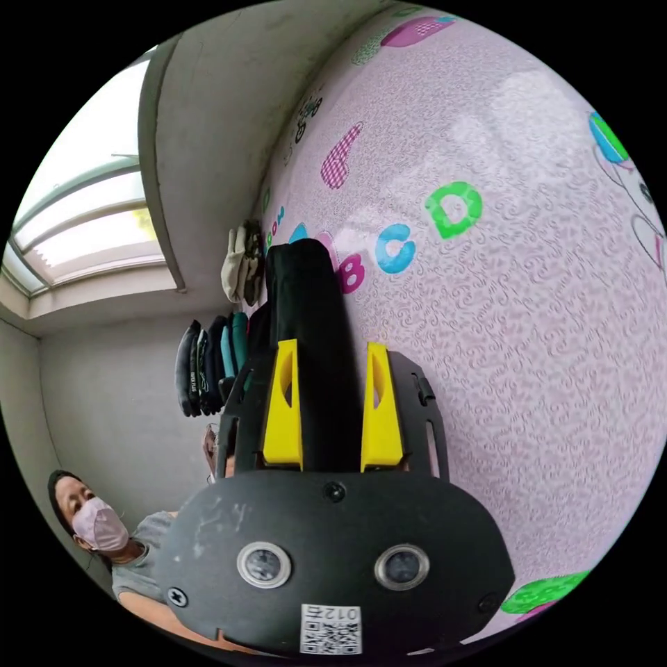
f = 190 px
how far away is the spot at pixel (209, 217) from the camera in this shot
65.0 centimeters
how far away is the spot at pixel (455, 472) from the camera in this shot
11.4 centimeters
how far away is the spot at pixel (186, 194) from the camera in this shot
48.0 centimeters
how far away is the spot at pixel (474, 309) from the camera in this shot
10.4 centimeters
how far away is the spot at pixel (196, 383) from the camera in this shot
63.8 centimeters
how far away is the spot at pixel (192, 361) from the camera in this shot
67.2 centimeters
